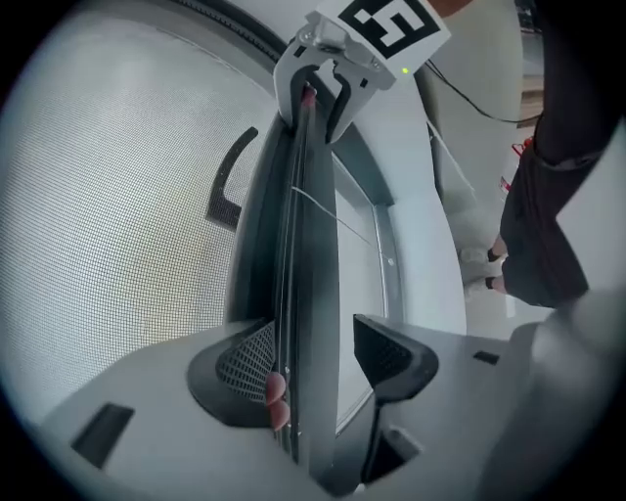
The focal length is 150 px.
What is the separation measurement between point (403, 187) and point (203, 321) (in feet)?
3.00

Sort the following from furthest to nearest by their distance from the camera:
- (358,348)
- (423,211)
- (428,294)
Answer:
(423,211) > (428,294) > (358,348)

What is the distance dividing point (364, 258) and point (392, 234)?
30.2 cm

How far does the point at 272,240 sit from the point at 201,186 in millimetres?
125

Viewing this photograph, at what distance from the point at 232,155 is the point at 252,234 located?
130 mm

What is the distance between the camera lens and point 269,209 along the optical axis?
0.360 ft

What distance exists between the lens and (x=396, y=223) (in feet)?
2.53

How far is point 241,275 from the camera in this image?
0.294ft

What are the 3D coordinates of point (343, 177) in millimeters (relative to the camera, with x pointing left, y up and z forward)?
(-137, 322, 630)

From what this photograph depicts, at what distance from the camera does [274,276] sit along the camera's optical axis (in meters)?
0.10

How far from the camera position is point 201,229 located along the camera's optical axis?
136 mm

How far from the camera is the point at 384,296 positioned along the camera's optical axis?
0.65 m

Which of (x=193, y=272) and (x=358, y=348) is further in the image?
(x=193, y=272)

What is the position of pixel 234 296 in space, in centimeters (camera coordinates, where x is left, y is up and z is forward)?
(5.0, -3.0, 8.3)

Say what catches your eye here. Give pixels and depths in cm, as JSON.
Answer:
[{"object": "screen bar", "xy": [304, 225], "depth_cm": 12.1}]

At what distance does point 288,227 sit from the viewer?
112 millimetres

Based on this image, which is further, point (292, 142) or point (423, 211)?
point (423, 211)

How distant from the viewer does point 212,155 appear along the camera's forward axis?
0.508 feet
